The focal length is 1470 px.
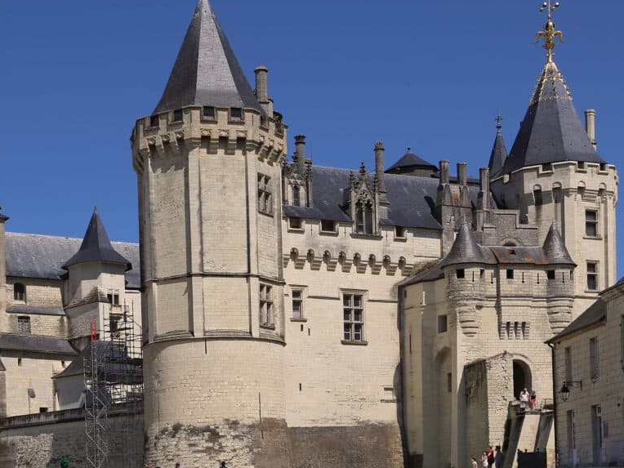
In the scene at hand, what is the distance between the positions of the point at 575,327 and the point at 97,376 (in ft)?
59.8

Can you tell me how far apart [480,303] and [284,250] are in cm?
677

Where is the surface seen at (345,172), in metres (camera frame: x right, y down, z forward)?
(1.24, -2.24, 53.80)

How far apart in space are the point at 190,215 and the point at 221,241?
1.19 m

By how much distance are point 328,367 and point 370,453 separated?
126 inches

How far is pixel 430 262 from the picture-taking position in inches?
2062

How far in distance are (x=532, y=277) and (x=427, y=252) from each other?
4.86 meters

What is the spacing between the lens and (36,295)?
59993 mm

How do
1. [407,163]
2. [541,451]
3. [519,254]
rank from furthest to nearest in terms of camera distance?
1. [407,163]
2. [519,254]
3. [541,451]

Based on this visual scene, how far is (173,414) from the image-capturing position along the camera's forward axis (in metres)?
42.4

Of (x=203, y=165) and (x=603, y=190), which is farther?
(x=603, y=190)

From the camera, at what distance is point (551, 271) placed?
49173 mm

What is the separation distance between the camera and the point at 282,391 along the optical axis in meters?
44.0

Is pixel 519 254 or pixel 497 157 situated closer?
pixel 519 254

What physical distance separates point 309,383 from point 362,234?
586 centimetres

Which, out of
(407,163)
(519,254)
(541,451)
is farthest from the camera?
(407,163)

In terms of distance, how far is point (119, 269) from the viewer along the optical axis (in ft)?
196

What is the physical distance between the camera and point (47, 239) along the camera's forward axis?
206 feet

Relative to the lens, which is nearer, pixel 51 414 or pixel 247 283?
pixel 247 283

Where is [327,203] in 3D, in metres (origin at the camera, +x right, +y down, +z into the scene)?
(0.56, -1.06, 51.70)

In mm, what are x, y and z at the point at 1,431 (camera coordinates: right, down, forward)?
(-11432, 7271, 53910)

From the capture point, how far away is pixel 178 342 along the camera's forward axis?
42.8 meters

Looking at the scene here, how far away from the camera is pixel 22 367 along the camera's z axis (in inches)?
2222
